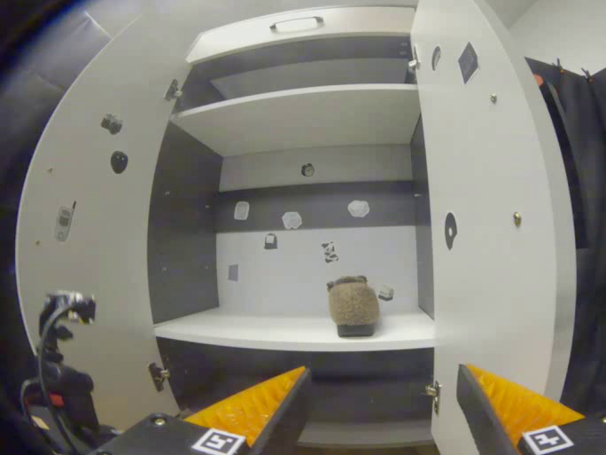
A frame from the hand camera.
Who's closer to the camera, point (x=430, y=309) or the open grey cabinet @ (x=303, y=119)?
point (x=430, y=309)
Estimate the camera's range to point (x=172, y=212). Measure in mm. Leave out the unit.
558
Checking: how far is the open grey cabinet @ (x=303, y=119) from point (x=257, y=114) in mm? Leave out the unit.
99
